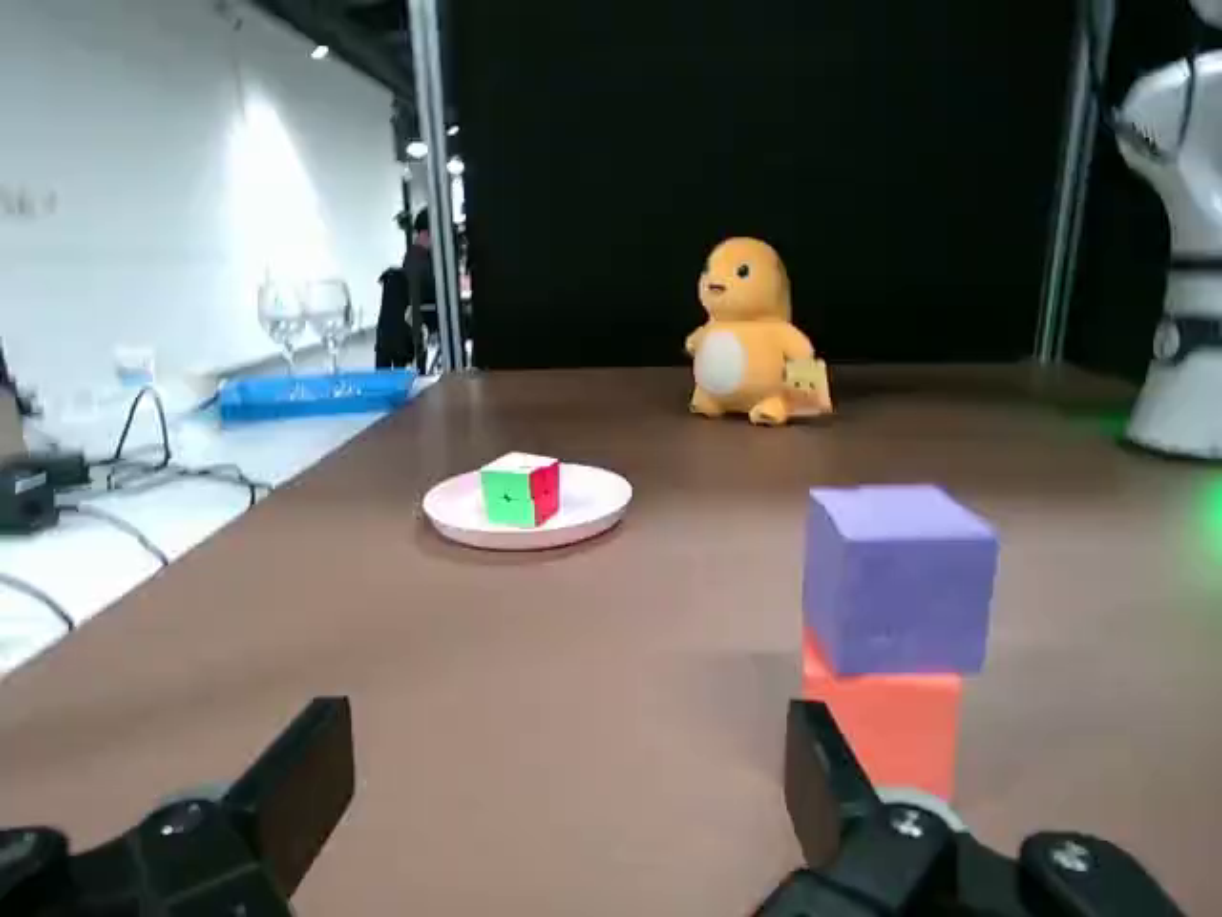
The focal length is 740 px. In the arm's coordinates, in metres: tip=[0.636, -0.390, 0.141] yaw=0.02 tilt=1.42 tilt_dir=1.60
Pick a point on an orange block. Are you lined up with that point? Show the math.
Orange block: at (898, 721)
Where the gripper would land if lowered straight down: below the picture
Gap right in the picture ≈ 0.119 m
Gap up in the picture ≈ 0.128 m
Picture right, in the arm's axes = (cos(yaw), sin(yaw)) = (cos(0.02), sin(0.02)) = (1.000, 0.020)
Picture up, in the arm's axes = (-sin(yaw), cos(yaw)) = (-0.020, 1.000)
Move = gap right × picture right + gap up × picture up = 0.119 × (1.000, 0.020) + 0.128 × (-0.020, 1.000) = (0.116, 0.130) m
New position = tip + move = (0.636, -0.390) + (0.116, 0.130) = (0.752, -0.260) m
Length of the move = √(0.116² + 0.130²) = 0.174 m
Lined up (within 0.02 m)? 0.174 ≥ 0.02, so no
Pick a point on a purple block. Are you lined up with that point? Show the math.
Purple block: at (902, 562)
Where the gripper would land if lowered straight down: below the picture
Gap right in the picture ≈ 0.115 m
Gap up in the picture ≈ 0.128 m
Picture right, in the arm's axes = (cos(yaw), sin(yaw)) = (cos(0.02), sin(0.02)) = (1.000, 0.020)
Picture up, in the arm's axes = (-sin(yaw), cos(yaw)) = (-0.020, 1.000)
Move = gap right × picture right + gap up × picture up = 0.115 × (1.000, 0.020) + 0.128 × (-0.020, 1.000) = (0.112, 0.130) m
New position = tip + move = (0.636, -0.390) + (0.112, 0.130) = (0.748, -0.260) m
Length of the move = √(0.112² + 0.130²) = 0.172 m
Lined up (within 0.02 m)? 0.172 ≥ 0.02, so no
